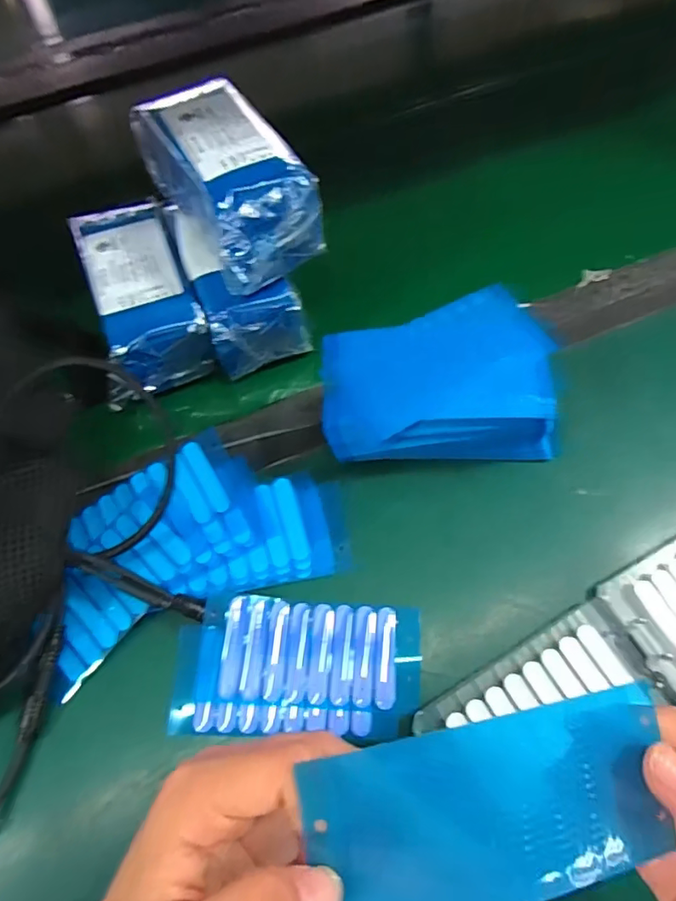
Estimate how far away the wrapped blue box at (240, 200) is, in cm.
31.9
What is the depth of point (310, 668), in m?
0.280
